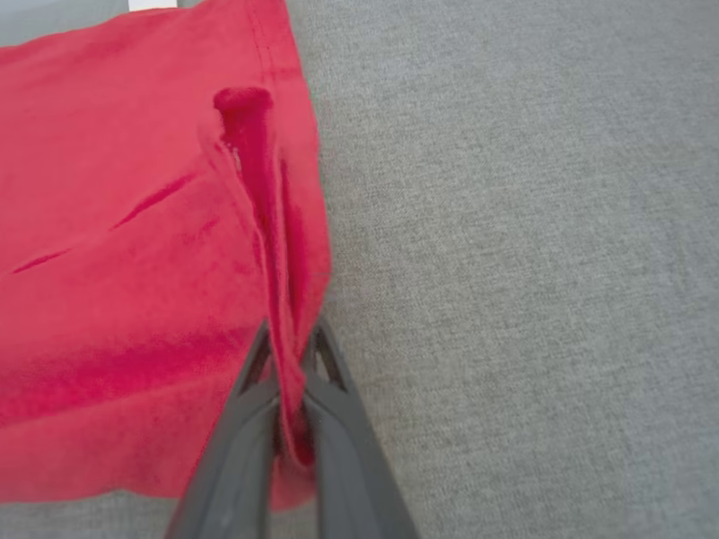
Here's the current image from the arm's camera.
Could you estimate how far point (658, 197) is from the camera, in mm?
Answer:
172 millimeters
What distance is point (76, 309) from the camera at, in mm?
Answer:
141 millimeters
Who is nearer to the camera, point (670, 278) or point (357, 99)?
Answer:
point (670, 278)
Does the gap between the lens and point (123, 186) exceed 100 millimeters? Answer yes or no.
Answer:
yes
How far does the camera sit from point (518, 246), in mm?
Answer:
159 millimeters
Quick one: depth of point (42, 187), in mm?
Answer:
171 millimeters
Please estimate how far point (670, 278) lies from point (658, 197). [mm]
Answer:
33 millimeters
